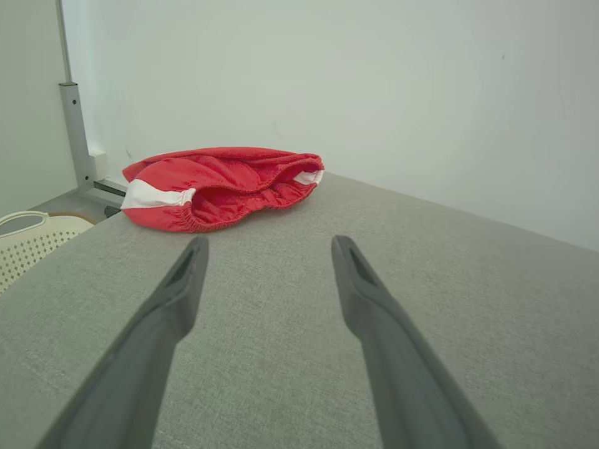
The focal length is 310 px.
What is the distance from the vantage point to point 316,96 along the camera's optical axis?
0.683m

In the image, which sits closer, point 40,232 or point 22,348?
point 22,348

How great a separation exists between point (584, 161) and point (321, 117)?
1.682 ft

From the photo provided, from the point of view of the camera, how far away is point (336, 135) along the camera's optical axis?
703 mm

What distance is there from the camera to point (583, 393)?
0.771ft

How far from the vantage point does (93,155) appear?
2.833 feet

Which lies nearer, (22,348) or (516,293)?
(22,348)

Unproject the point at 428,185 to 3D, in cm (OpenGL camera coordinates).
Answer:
(28.1, 8.5, -69.7)

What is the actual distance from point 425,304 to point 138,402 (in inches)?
10.85

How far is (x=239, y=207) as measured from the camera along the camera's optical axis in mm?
357

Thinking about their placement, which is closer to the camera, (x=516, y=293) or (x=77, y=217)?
(x=516, y=293)

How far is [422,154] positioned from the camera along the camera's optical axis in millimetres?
676

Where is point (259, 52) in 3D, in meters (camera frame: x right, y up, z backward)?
(-0.089, 0.386, -0.676)

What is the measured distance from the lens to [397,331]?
7.1cm

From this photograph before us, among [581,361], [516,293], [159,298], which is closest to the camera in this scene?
[159,298]

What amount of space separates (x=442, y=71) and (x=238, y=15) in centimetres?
44.0

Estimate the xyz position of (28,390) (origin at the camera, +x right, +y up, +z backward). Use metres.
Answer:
(-0.194, -0.119, -0.184)

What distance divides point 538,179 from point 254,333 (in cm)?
67.5

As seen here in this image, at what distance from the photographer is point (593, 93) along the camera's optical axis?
0.564m

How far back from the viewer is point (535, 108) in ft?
1.956

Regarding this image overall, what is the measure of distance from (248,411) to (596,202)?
0.774 metres

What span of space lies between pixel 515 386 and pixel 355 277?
0.759 feet

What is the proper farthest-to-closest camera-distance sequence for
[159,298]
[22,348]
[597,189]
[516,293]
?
[597,189] → [516,293] → [22,348] → [159,298]
